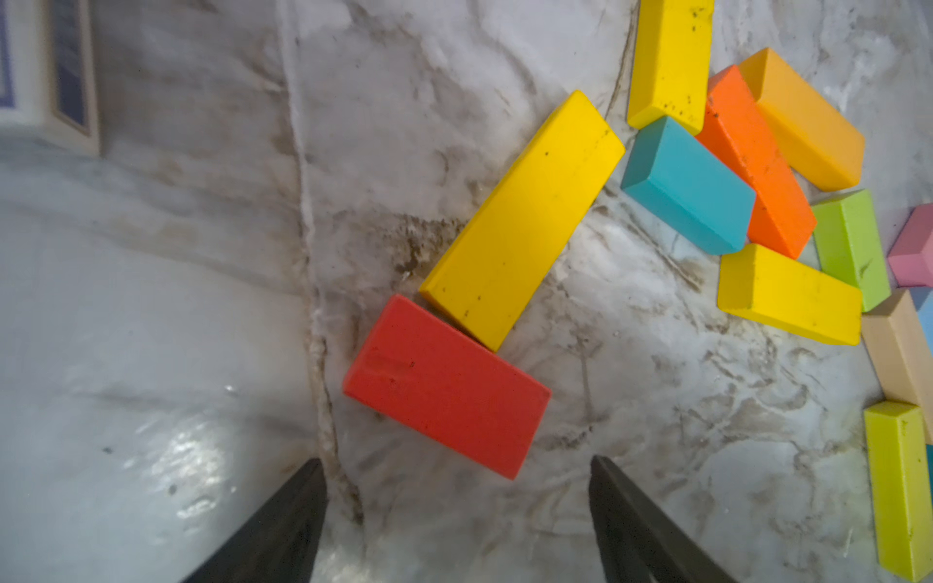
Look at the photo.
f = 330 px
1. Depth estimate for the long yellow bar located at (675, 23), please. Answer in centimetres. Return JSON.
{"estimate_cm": 13.9}
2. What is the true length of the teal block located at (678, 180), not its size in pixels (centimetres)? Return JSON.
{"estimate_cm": 6.4}
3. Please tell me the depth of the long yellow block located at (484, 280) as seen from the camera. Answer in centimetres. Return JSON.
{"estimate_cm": 10.3}
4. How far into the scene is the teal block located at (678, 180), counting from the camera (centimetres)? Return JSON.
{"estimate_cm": 13.5}
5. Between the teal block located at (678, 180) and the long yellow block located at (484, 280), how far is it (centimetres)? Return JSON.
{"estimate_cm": 9.6}
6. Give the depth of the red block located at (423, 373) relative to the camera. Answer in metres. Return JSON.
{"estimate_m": 0.095}
